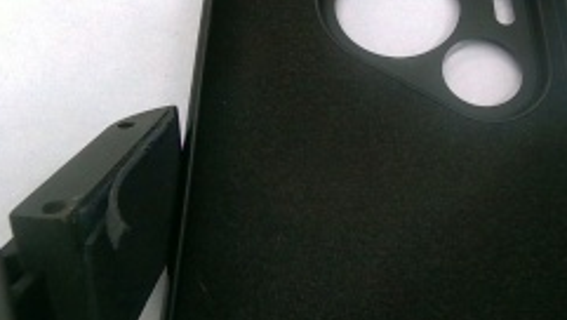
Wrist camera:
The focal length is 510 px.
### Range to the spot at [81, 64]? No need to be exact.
12 centimetres

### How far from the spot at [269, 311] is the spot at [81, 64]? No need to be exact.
7 centimetres

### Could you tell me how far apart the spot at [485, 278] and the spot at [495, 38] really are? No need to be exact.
5 centimetres

